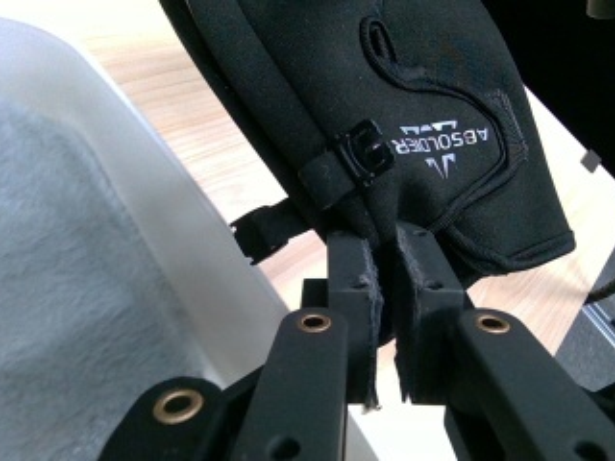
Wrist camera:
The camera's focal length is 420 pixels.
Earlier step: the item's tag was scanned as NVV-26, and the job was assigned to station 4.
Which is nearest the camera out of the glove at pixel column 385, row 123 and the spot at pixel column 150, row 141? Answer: The glove at pixel column 385, row 123
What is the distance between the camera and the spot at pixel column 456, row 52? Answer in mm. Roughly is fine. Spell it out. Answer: One hundred twenty-three millimetres
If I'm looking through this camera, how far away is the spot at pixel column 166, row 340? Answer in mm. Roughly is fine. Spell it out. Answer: One hundred seventy millimetres
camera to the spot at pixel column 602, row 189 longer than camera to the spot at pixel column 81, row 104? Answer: Yep
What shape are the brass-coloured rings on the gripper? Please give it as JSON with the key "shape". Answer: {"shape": "round"}
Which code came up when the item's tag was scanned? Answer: The tag was scanned as NVV-26.
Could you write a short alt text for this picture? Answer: A robot gripper reaches toward a black fabric item with a strap and white logo, beside a pale container on a wooden surface.
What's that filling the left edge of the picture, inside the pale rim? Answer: Grey fuzzy fabric
